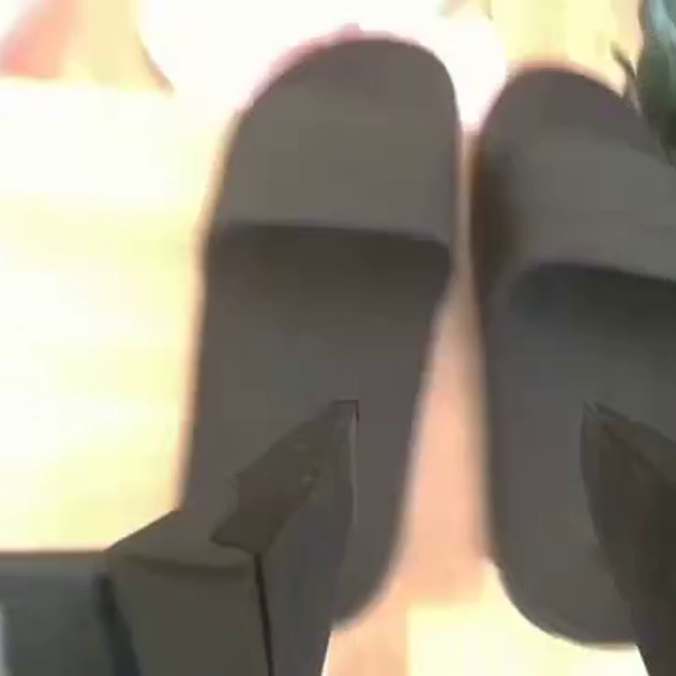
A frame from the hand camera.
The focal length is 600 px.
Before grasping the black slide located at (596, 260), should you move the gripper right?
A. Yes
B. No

A.

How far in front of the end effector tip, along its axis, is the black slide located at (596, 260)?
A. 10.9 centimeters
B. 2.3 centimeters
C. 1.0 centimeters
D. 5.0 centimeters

A.

